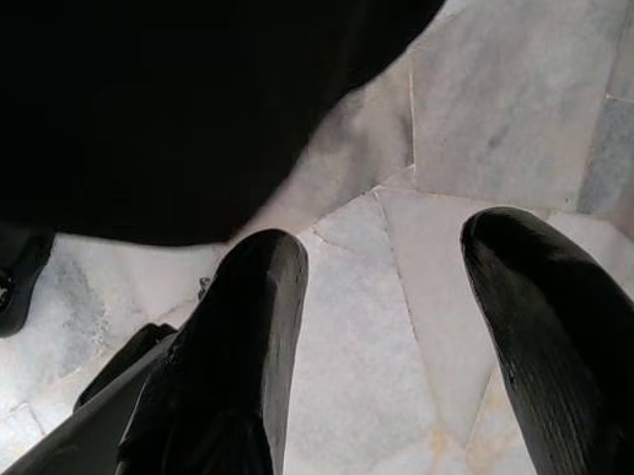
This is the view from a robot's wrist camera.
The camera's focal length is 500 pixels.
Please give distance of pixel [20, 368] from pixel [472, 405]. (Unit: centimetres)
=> 59.7
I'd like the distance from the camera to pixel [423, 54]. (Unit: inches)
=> 26.4
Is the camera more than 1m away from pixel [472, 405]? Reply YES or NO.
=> NO.
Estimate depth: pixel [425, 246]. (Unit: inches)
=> 26.5
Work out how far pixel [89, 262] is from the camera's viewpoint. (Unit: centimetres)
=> 62.9
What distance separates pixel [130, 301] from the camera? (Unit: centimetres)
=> 63.5
